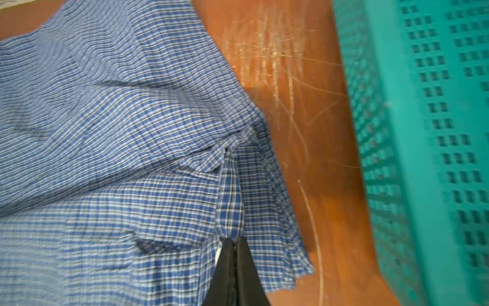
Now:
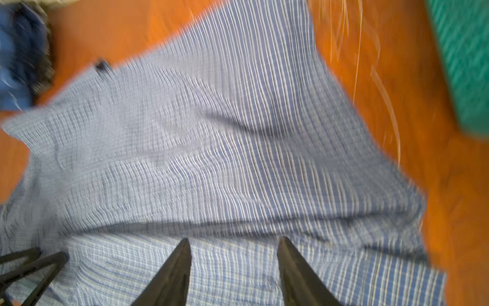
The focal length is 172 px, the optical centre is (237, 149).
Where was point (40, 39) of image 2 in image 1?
out of view
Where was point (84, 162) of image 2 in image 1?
out of view
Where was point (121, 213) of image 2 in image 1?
out of view
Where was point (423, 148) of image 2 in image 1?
[348, 289]
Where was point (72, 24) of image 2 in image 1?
out of view
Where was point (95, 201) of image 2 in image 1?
out of view
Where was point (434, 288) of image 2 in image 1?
out of view
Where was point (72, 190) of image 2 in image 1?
out of view
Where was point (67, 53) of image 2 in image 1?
out of view
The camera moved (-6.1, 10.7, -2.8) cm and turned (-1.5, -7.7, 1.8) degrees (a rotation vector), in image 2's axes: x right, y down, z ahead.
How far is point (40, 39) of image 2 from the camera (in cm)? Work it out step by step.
In image 1: out of view, so can't triangulate
Depth ≈ 37.7 cm
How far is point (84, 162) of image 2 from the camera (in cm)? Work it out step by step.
In image 1: out of view, so can't triangulate
Depth ≈ 30.4 cm
